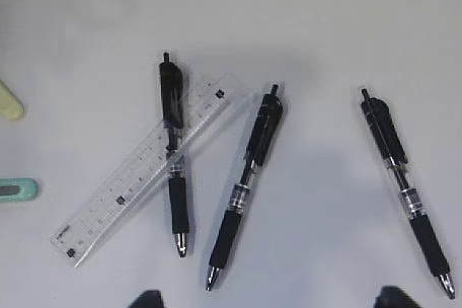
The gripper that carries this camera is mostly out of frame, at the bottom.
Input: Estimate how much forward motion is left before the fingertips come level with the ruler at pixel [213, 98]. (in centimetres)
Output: roughly 23.6 centimetres
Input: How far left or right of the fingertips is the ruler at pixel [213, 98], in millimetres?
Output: left by 31 millimetres
